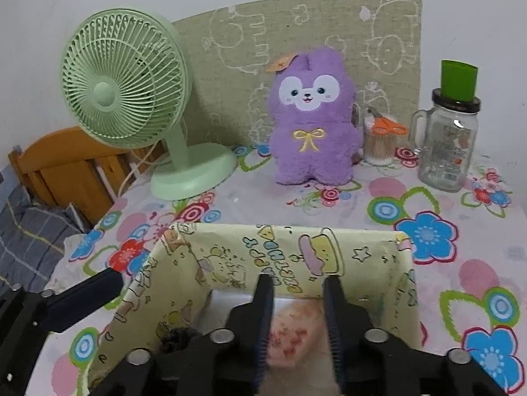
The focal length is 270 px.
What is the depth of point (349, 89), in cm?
38.3
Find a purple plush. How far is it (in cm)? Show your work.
Location: (315, 139)
Edges: (273, 119), (351, 115)
Size in the image = √((351 - 273)² + (119 - 115)²) = 78 px
Real size ≈ 11.8 cm
Distance from the camera = focal length × real size / size in the image = 270 × 11.8 / 78 = 40.8 cm
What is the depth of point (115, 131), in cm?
30.9
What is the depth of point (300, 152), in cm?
38.6
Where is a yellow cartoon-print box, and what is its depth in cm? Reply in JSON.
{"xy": [194, 260], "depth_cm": 24.0}
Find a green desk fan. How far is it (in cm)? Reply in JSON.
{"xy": [127, 77], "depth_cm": 25.7}
